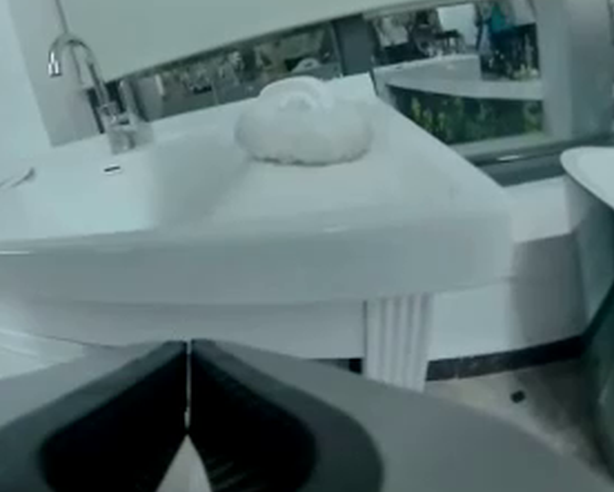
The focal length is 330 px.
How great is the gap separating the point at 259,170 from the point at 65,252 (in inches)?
9.20

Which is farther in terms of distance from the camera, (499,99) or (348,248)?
(499,99)

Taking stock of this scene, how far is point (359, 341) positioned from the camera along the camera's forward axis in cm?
25.8

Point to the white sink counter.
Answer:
[212,212]

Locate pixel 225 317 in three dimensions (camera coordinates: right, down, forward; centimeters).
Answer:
(-5.7, 5.4, 24.7)

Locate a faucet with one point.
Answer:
[112,96]

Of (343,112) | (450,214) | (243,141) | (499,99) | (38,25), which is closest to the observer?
(450,214)

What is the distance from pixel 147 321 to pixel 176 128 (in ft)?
1.61

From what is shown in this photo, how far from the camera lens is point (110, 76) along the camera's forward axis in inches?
28.16

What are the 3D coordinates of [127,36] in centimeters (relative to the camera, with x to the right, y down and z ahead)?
(-43.5, -53.1, 66.2)

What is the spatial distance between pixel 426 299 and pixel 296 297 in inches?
3.60

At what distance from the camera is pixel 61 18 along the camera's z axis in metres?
0.61

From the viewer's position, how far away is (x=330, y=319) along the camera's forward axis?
0.806ft

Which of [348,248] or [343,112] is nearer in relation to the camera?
[348,248]

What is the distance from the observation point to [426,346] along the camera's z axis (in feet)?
0.86

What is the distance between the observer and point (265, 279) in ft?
0.64

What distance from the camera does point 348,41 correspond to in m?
0.73

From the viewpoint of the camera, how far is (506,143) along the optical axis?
122.7 cm

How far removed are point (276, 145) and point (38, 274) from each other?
0.28 metres
